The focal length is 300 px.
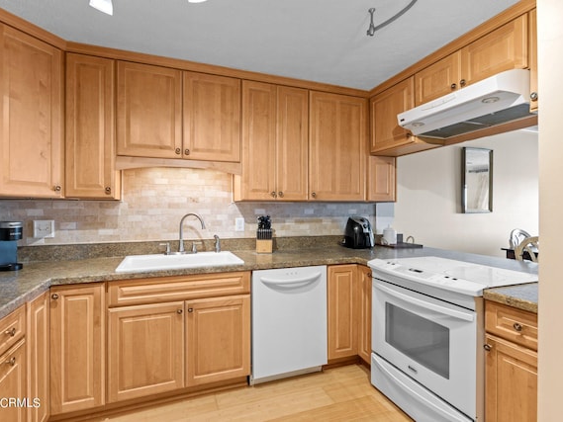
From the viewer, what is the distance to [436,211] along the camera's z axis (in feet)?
11.1

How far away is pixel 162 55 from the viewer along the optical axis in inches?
78.8

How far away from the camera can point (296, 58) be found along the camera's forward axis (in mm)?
2075

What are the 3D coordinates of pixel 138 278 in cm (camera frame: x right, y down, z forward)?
(-83, 39, 172)

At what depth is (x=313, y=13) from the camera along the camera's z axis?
1588 millimetres

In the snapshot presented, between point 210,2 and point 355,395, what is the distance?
246 cm

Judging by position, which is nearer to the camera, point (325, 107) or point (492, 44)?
point (492, 44)

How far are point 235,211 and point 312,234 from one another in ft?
2.44

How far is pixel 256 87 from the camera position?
91.0 inches

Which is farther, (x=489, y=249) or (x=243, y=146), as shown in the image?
(x=489, y=249)

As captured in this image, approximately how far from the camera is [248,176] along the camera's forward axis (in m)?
2.30

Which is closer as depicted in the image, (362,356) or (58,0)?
(58,0)

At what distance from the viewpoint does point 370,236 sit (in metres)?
2.71

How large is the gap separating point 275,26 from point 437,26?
2.97 feet

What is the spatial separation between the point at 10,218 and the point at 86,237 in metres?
0.46

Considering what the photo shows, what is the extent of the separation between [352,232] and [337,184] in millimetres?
448

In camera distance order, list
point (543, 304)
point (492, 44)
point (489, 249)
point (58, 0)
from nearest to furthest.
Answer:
1. point (543, 304)
2. point (58, 0)
3. point (492, 44)
4. point (489, 249)

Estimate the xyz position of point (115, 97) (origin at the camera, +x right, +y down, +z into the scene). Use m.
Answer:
(-1.09, -0.75, 1.94)

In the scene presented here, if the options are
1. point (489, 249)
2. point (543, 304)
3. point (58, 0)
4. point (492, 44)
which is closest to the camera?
point (543, 304)

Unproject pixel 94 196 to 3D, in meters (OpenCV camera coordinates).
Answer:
(-1.21, -0.10, 1.90)

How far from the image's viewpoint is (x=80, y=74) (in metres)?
1.85

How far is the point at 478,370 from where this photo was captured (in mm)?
1428

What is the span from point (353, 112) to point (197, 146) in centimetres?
138
